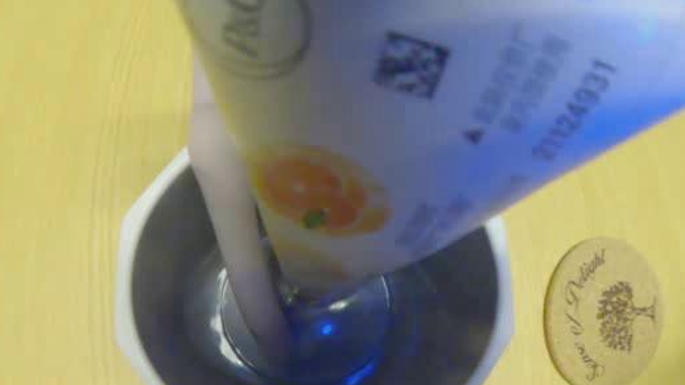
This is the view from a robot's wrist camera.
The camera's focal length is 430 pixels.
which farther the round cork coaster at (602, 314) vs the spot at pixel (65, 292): the round cork coaster at (602, 314)
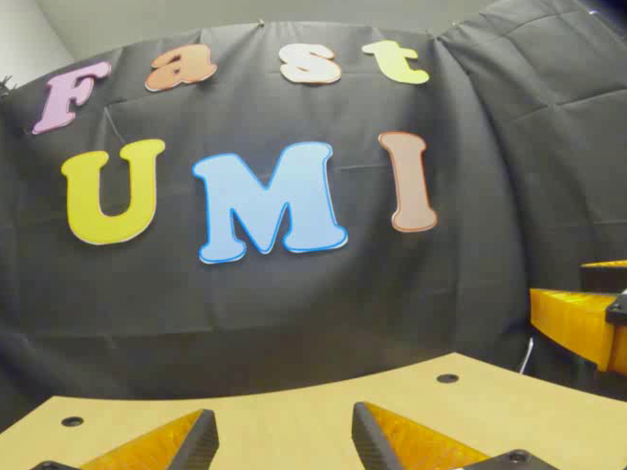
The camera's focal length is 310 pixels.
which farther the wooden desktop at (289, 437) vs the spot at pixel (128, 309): the spot at pixel (128, 309)
